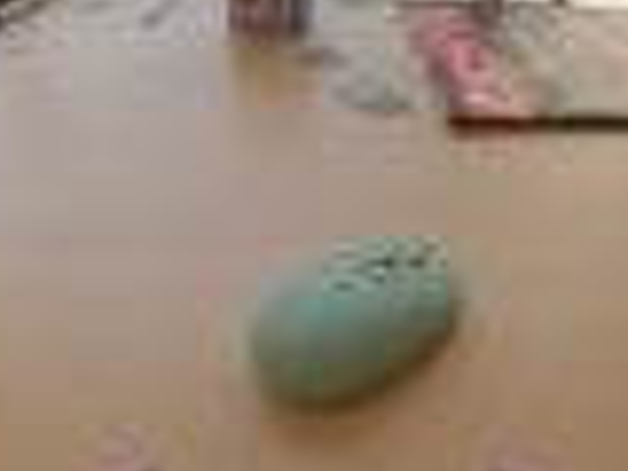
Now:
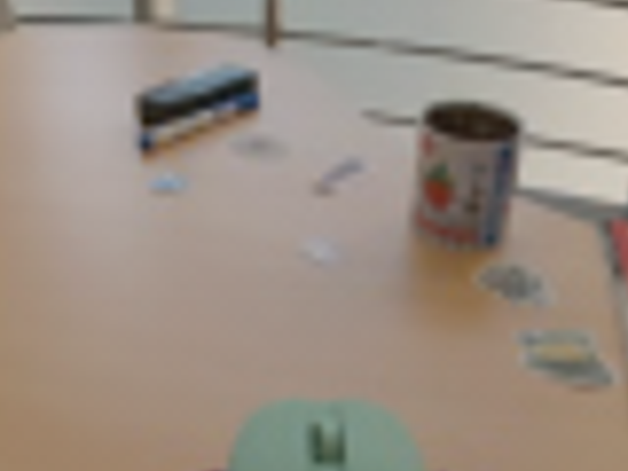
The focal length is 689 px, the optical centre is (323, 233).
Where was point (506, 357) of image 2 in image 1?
[318, 105]
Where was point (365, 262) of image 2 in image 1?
[190, 63]
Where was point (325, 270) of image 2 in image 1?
[157, 74]
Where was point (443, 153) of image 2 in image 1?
out of view
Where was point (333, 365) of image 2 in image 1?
[170, 133]
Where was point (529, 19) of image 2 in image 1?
out of view
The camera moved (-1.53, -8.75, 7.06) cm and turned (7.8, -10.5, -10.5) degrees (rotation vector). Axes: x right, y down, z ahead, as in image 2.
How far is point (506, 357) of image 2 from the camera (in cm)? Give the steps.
In image 1: (318, 105)
Lens distortion: too large to triangulate
Depth ≈ 38.7 cm
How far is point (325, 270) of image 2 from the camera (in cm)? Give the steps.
In image 1: (157, 74)
Lens distortion: too large to triangulate
Depth ≈ 45.7 cm
